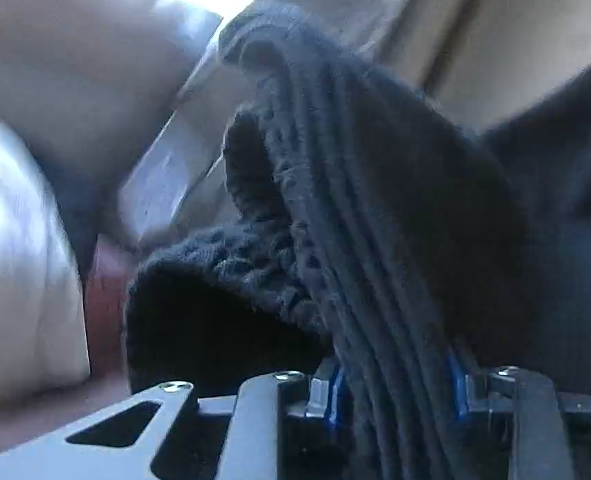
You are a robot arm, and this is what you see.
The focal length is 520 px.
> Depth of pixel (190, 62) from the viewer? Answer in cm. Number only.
83
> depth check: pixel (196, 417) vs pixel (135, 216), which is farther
pixel (135, 216)
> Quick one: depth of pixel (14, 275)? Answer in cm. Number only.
36
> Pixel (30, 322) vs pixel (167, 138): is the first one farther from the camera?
nope
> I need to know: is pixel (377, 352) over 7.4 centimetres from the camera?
yep
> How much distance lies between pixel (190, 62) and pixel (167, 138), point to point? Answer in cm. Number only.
14
